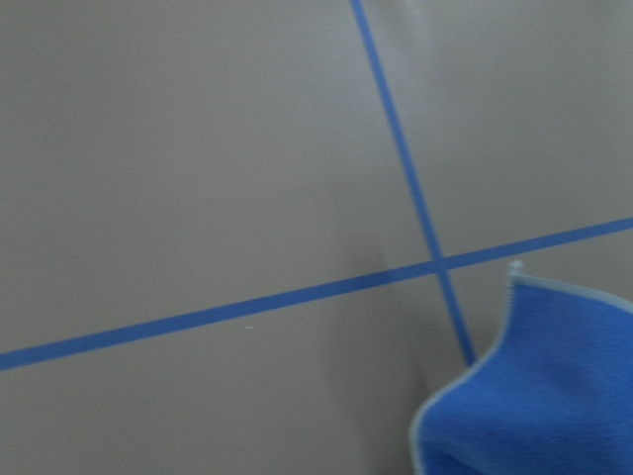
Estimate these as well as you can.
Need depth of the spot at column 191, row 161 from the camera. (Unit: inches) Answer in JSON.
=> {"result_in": 13.4}
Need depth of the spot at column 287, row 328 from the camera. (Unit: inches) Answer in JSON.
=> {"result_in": 12.8}
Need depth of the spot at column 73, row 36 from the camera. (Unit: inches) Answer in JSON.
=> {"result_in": 13.5}
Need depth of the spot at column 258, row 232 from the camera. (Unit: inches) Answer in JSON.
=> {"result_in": 13.4}
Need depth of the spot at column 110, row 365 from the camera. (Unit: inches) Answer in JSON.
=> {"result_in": 11.6}
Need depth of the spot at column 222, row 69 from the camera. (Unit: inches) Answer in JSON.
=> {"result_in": 14.4}
